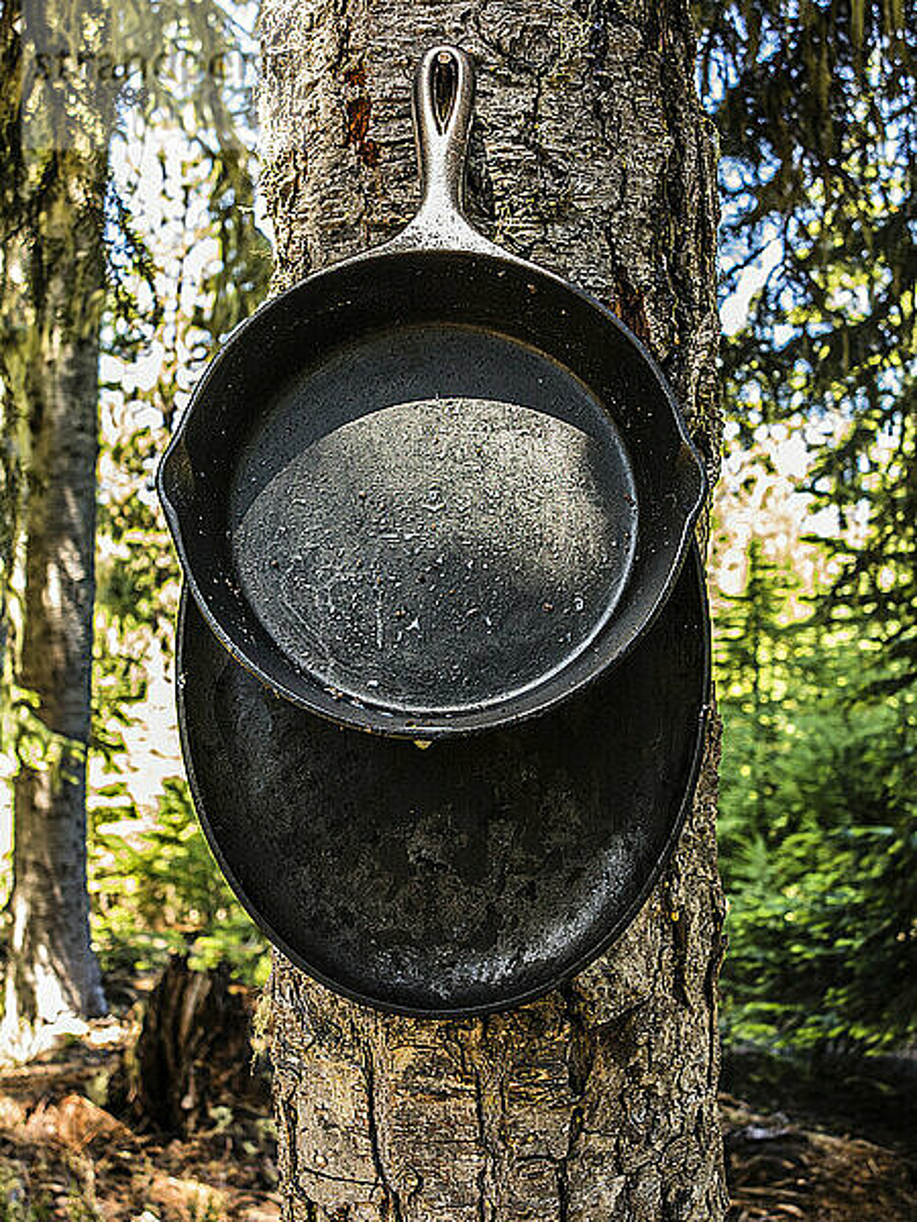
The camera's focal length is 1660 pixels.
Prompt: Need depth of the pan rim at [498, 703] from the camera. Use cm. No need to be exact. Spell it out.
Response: Ninety-one centimetres.

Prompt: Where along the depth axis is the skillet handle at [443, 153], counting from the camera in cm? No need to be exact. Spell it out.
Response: Ninety-six centimetres.

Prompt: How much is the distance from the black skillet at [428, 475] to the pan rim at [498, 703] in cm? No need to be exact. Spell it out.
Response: Fourteen centimetres.

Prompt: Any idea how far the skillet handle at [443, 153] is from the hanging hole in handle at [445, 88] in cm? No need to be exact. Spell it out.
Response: Six centimetres.

